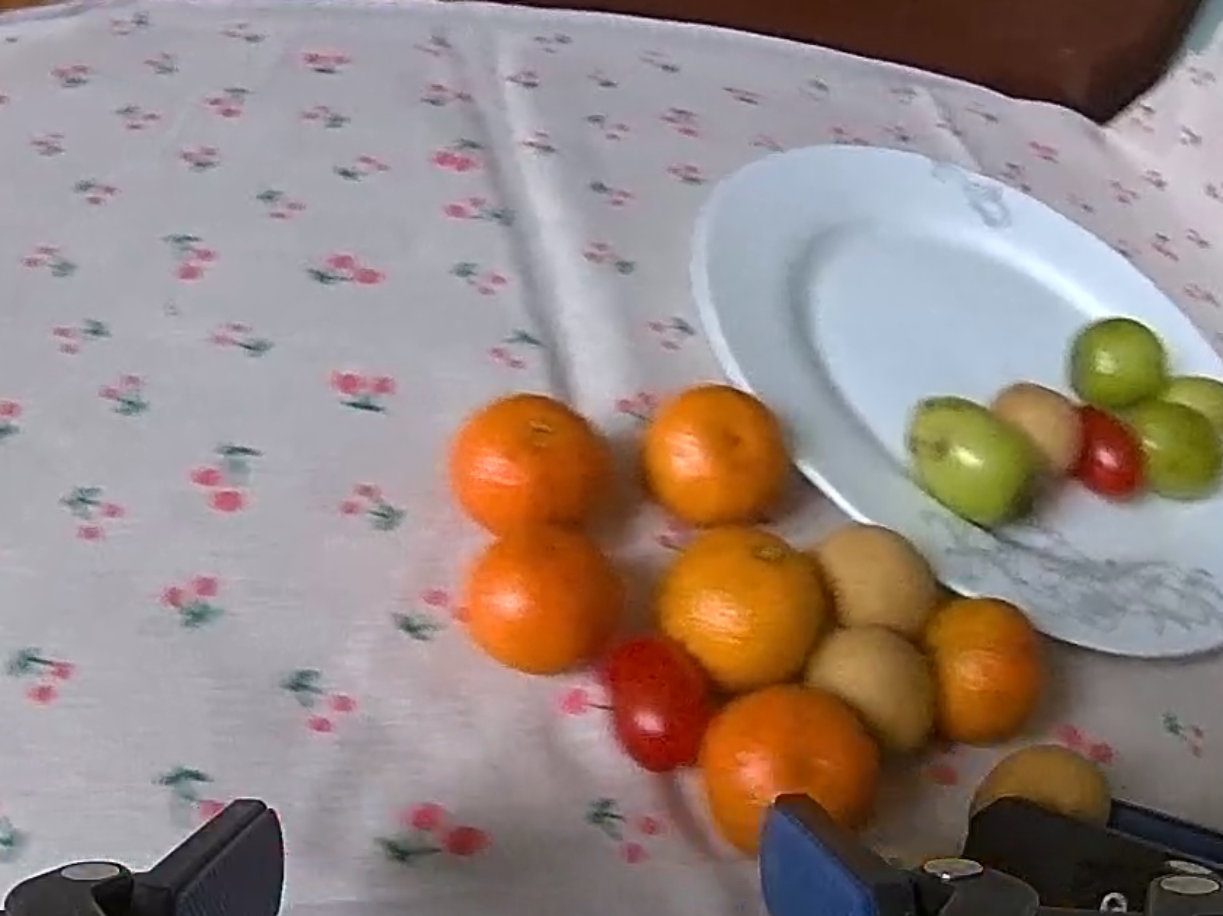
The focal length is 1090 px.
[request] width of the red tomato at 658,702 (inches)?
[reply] 0.8 inches
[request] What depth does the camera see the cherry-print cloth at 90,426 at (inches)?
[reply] 8.9 inches
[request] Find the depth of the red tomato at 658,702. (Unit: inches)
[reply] 7.8 inches
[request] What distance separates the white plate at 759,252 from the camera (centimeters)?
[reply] 29.6 centimeters
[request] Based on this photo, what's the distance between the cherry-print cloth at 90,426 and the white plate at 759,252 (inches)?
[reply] 7.3 inches
